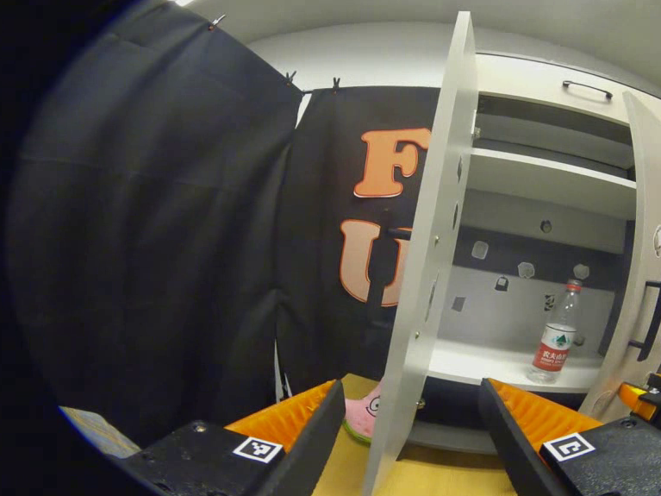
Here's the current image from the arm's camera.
**Question:** Is it more than 67 cm from the camera to the spot at pixel [283, 71]? (Y/N)
**Answer:** Y

**Question:** Is it more than 200 cm from the camera to the spot at pixel [244, 172]? (Y/N)
**Answer:** N

**Question:** Is it more than 180 cm from the camera to the spot at pixel [321, 74]? (Y/N)
**Answer:** N

**Question:** Is it more than 30 cm from the camera to the spot at pixel [619, 303]? (Y/N)
**Answer:** Y

**Question:** Is it more than 40 cm from the camera to the spot at pixel [551, 269]? (Y/N)
**Answer:** Y

